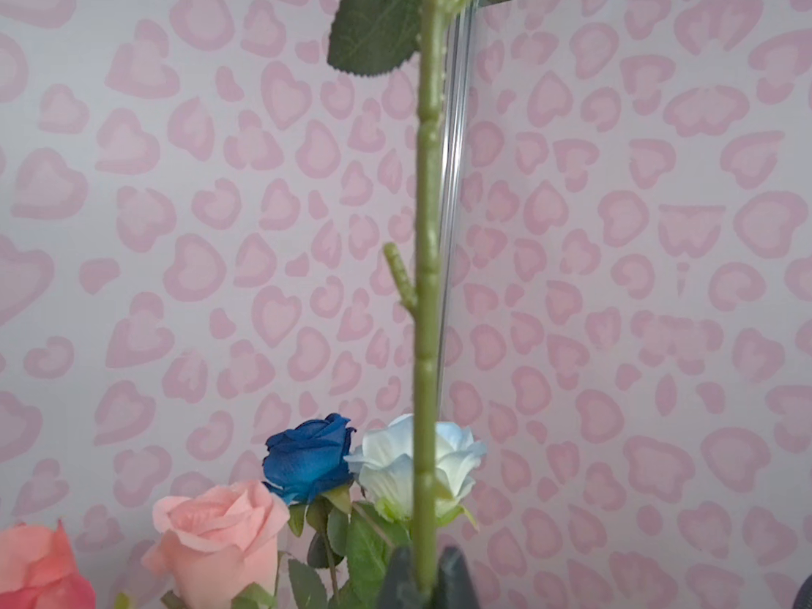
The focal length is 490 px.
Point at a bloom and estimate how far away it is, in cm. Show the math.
Position in the image: (215, 548)
Edge pixels: (178, 496), (269, 592)
Span in the image = sqrt((269 - 178)^2 + (592 - 496)^2) = 132 px
True span: about 6.0 cm
Distance = focal length * true span / span in the image = 490 * 6.0 / 132 = 22.3 cm
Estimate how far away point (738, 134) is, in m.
0.587
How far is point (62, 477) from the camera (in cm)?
49.2
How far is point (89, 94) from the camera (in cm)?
47.8
